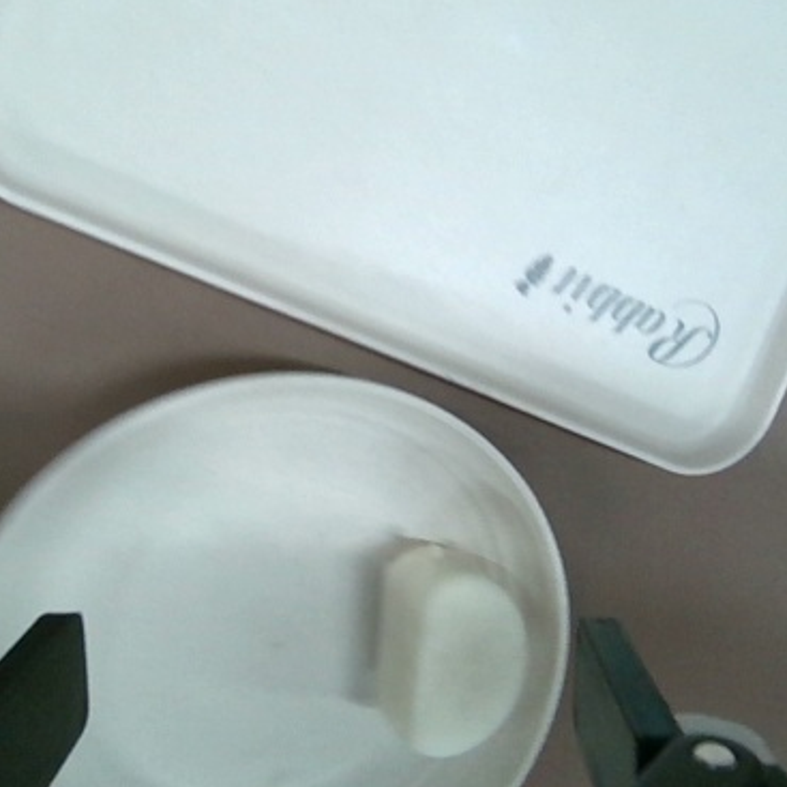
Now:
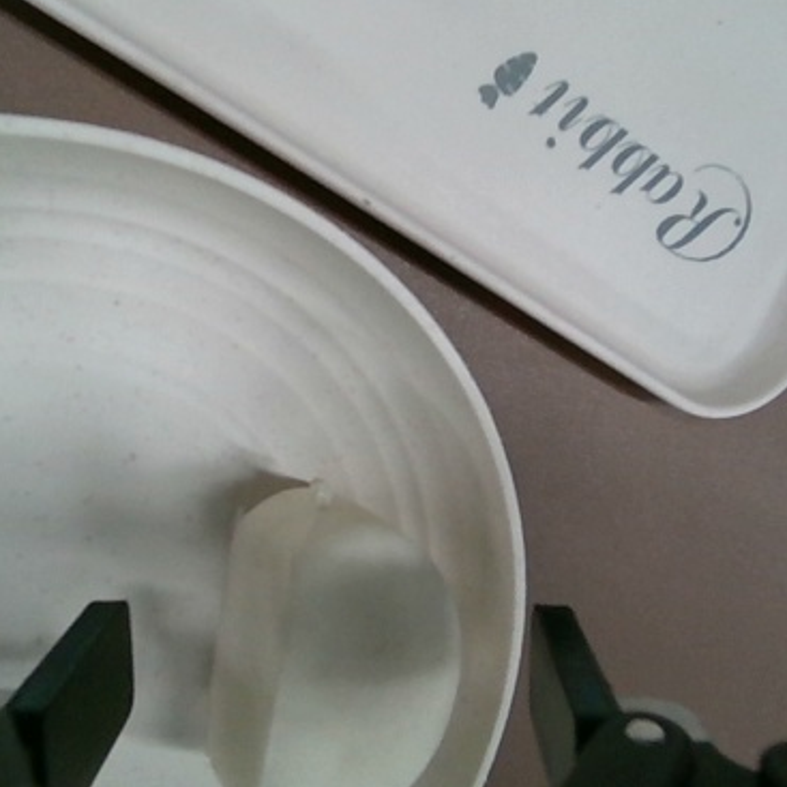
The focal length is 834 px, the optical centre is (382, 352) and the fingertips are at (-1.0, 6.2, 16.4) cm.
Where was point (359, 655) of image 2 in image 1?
[463, 648]
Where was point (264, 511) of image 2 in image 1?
[402, 563]
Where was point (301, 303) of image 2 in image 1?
[413, 440]
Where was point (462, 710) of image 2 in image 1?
[531, 677]
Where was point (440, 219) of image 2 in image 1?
[496, 371]
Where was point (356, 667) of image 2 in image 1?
[462, 655]
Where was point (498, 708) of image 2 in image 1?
[555, 675]
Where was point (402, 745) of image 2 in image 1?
[493, 699]
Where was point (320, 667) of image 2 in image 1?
[442, 656]
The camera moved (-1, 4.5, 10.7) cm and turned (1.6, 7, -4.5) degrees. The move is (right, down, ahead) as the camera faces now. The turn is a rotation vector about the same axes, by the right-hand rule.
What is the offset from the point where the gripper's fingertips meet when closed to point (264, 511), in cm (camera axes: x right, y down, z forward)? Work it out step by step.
Same point in image 1: (402, 563)
Lens distortion: small
Without the rotation = (402, 563) rotated by (-1.6, -7, 4.5) degrees = (282, 586)
Parallax in y = 586 - 511 = 75 px
Pixels from centre = 586 - 352 = 234 px
Depth = (focal length * move down - pixels from centre * move ahead) / parallax = (834 * 4.5 - 234 * 10.7) / 75 = (3753 - 2503.8) / 75 = 1249.2 / 75 = 16.7 cm
Right of the camera = (x - centre x) * depth / focal length = (264 - 382) * 16.7 / 834 = -2.4 cm
Down from the camera = (y - centre y) * depth / focal length = (511 - 352) * 16.7 / 834 = 3.2 cm
Offset = (right, down, depth) - fingertips = (-2.4, 3.2, 16.7) - (-1.0, 6.2, 16.4) = (-1.4, -3.0, 0.3) cm
Between the fingers? no
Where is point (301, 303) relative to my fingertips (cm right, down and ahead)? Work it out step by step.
Same point in image 1: (413, 440)
Lens distortion: small
Without the rotation = (413, 440) rotated by (-1.6, -7, 4.5) degrees = (303, 462)
Parallax in y = 462 - 303 = 159 px
Pixels from centre = 462 - 352 = 110 px
Depth = (focal length * move down - pixels from centre * move ahead) / parallax = (834 * 4.5 - 110 * 10.7) / 159 = (3753 - 1177) / 159 = 2576 / 159 = 16.2 cm
Right of the camera = (x - centre x) * depth / focal length = (301 - 382) * 16.2 / 834 = -1.6 cm
Down from the camera = (y - centre y) * depth / focal length = (303 - 352) * 16.2 / 834 = -1.0 cm
Offset = (right, down, depth) - fingertips = (-1.6, -1.0, 16.2) - (-1.0, 6.2, 16.4) = (-0.6, -7.2, -0.2) cm
Between the fingers? no
